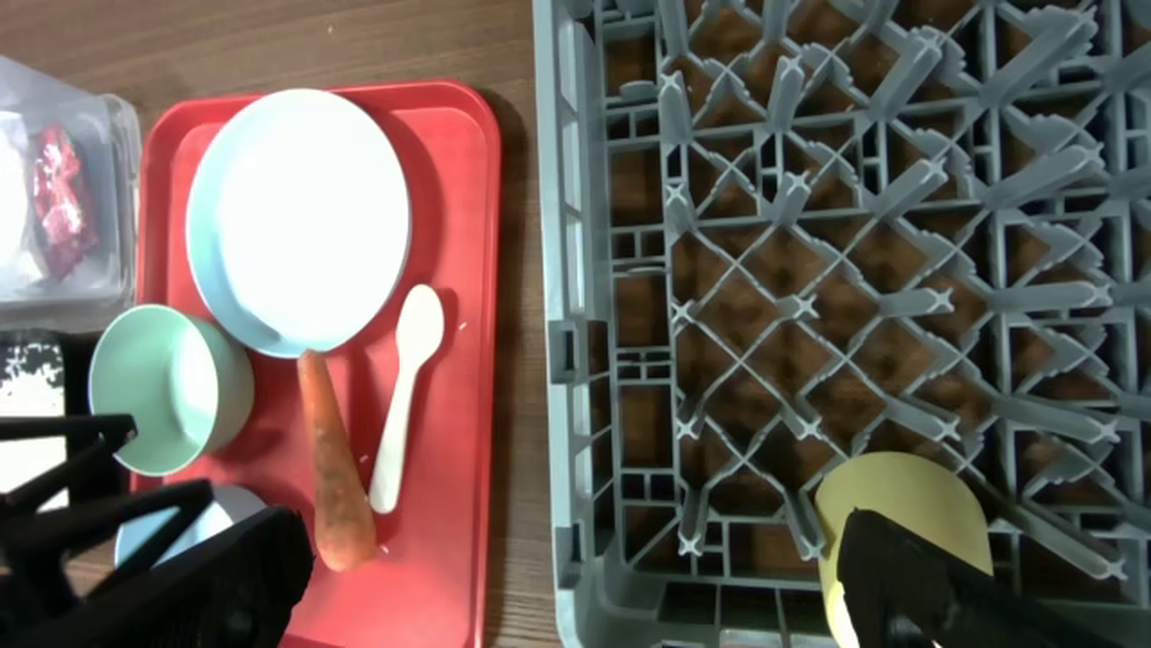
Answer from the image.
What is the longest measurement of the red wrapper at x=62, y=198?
108 mm
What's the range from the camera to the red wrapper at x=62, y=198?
452 mm
